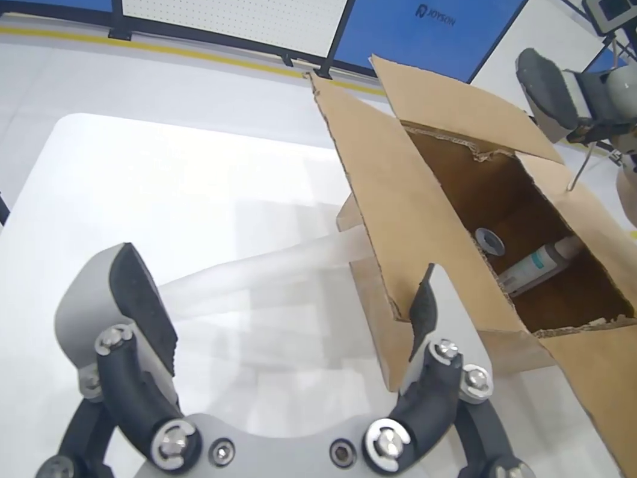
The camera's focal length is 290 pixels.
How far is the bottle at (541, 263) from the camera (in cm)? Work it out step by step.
Actual size ~ 3.9 cm
Edges: (534, 251), (550, 277)
Apparent size = sqrt((550 - 534)**2 + (277 - 251)**2) = 31 px
Depth = focal length * actual size / apparent size = 290 * 3.9 / 31 = 36.5 cm
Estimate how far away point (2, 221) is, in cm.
56.7
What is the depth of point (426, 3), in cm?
196.1
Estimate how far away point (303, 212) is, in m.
0.417
